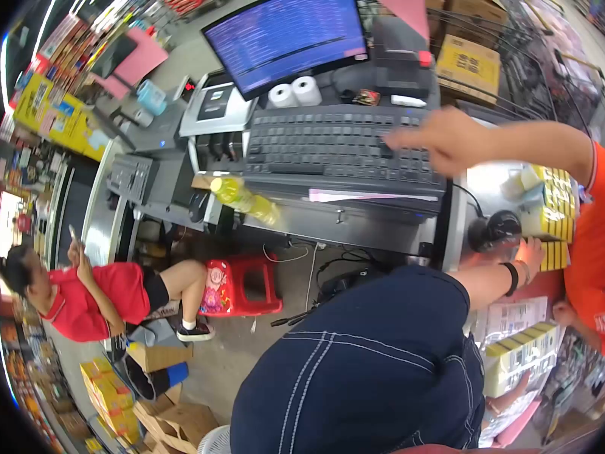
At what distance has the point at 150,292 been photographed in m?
1.388

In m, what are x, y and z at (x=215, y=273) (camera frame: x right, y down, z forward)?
(-0.436, 0.237, 1.093)

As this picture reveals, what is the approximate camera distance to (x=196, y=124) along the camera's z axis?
548mm

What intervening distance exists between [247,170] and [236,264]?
3.205 feet

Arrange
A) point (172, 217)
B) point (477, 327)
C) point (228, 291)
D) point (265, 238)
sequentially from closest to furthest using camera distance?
point (477, 327) < point (172, 217) < point (228, 291) < point (265, 238)

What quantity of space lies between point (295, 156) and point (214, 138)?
29.9 centimetres

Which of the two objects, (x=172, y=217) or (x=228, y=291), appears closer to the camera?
(x=172, y=217)

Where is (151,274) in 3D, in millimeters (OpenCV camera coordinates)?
(-1069, 351, 1373)

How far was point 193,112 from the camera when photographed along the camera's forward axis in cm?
55.2

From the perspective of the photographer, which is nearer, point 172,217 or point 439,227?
point 439,227

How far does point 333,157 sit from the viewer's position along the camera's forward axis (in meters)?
0.399

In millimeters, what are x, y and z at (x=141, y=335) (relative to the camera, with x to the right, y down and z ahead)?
(-1000, 680, 1068)

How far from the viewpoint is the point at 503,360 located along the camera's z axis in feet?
0.799

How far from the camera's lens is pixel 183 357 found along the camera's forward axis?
150.2 cm

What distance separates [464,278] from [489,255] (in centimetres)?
10.5

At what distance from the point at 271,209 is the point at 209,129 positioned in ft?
0.960

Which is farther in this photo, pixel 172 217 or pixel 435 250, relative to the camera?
pixel 172 217

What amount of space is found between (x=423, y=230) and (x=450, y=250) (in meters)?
0.098

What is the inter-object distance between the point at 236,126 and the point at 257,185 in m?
0.169

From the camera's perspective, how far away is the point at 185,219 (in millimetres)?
730

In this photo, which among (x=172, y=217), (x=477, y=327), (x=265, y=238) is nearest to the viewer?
(x=477, y=327)

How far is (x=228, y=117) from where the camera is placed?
1.686 ft

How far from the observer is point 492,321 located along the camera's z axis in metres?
0.429
